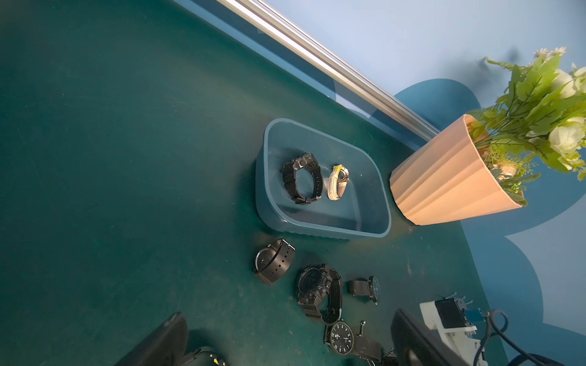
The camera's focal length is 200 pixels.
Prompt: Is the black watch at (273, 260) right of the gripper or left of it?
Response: left

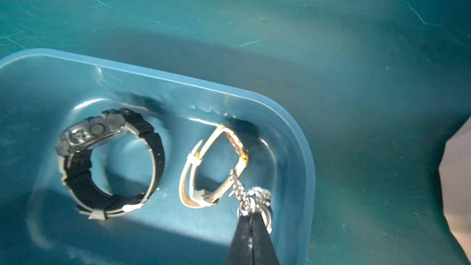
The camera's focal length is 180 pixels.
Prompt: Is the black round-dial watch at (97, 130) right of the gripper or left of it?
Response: left

